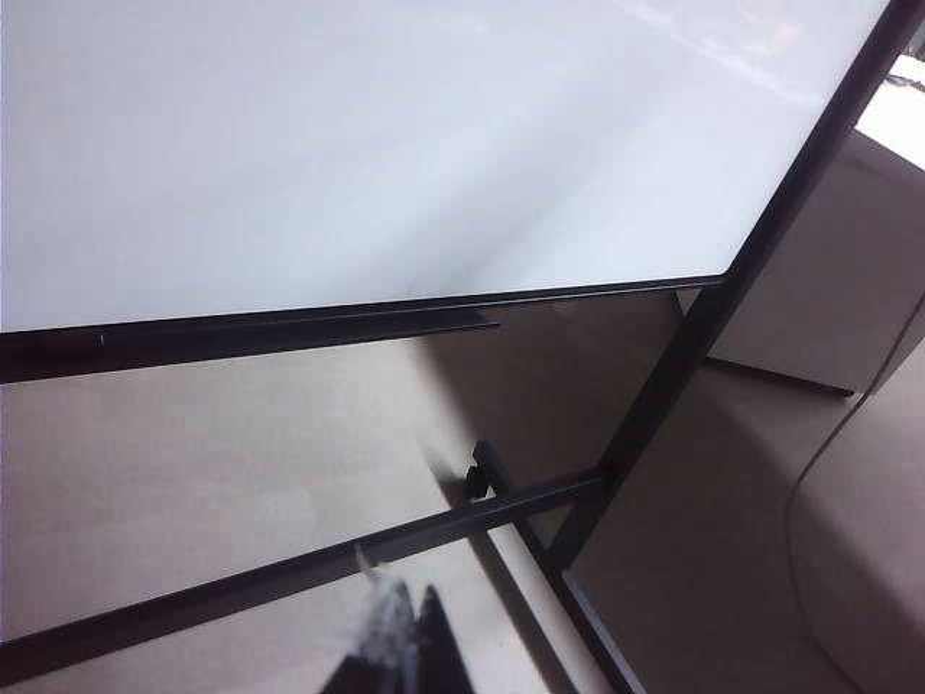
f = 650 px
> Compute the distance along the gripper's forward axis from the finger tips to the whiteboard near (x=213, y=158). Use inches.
12.0
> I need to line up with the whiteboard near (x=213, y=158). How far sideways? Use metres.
left by 0.139
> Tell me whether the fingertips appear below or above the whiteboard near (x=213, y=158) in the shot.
below
